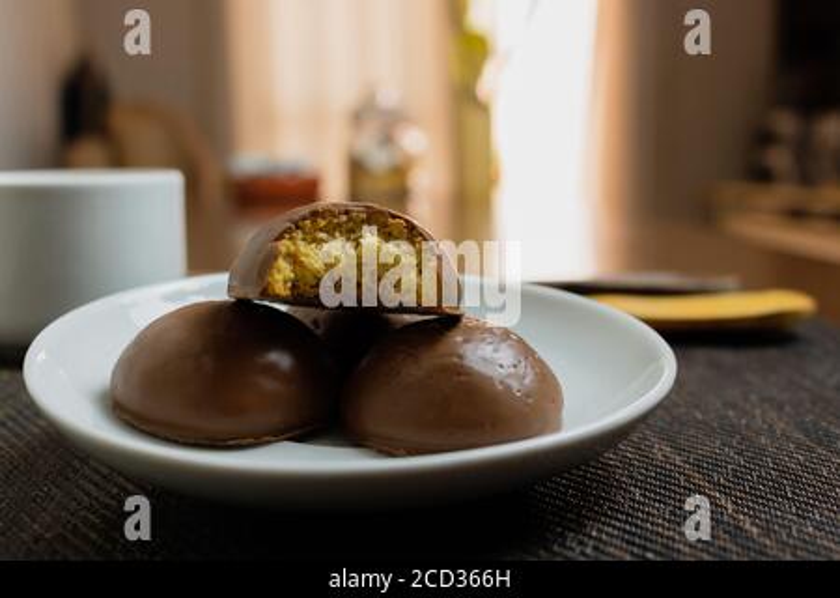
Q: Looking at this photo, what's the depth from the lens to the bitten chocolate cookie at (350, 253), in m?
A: Depth: 0.361 metres.
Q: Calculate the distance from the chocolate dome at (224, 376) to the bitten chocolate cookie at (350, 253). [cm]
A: About 4.5 centimetres.
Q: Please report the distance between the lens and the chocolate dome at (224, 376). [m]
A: The depth is 0.342 metres.
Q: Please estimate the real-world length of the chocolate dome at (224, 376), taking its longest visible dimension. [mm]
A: Somewhere around 53 millimetres.
